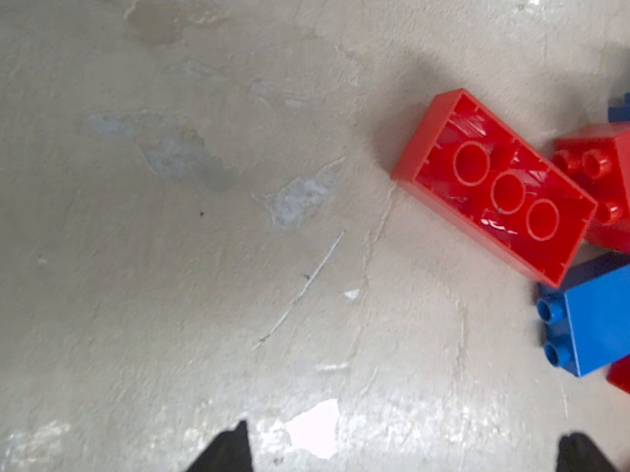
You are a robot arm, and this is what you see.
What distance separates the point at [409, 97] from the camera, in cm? 16.5 centimeters.
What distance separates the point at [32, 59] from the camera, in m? 0.145 meters.
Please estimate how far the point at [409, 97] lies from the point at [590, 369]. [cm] 11.3 centimeters.
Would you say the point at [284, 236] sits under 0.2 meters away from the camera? Yes.
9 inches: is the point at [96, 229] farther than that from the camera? No.
